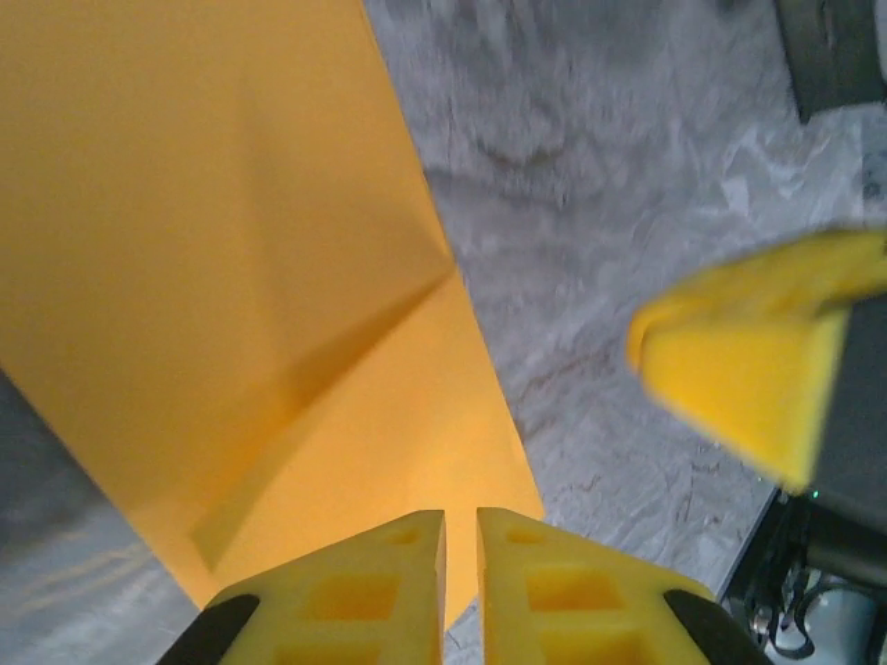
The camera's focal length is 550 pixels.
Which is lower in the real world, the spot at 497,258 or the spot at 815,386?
The spot at 497,258 is lower.

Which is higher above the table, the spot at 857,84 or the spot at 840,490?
It's the spot at 840,490.

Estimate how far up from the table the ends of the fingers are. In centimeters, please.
The drop is 5.1 cm.

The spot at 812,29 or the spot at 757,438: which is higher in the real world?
It's the spot at 757,438.

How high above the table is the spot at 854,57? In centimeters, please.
It's 3.1 cm up.

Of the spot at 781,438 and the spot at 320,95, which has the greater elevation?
It's the spot at 781,438.

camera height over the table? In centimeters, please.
It's 11.6 cm up.

